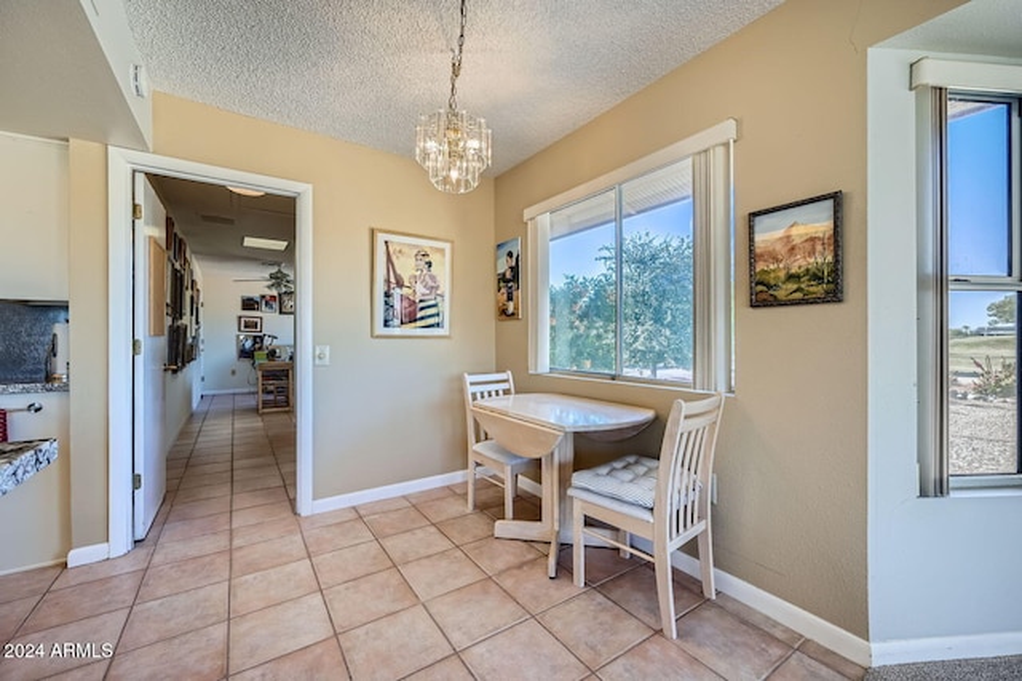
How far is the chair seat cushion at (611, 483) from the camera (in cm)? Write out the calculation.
Endpoints: (572, 475), (655, 498)
True span ≈ 38.3 cm
Apparent span = √((655 − 572)² + (498 − 475)²) = 86 px
Focal length ≈ 390 px
Distance = focal length × true span / apparent span = 390 × 38.3 / 86 = 173.7 cm
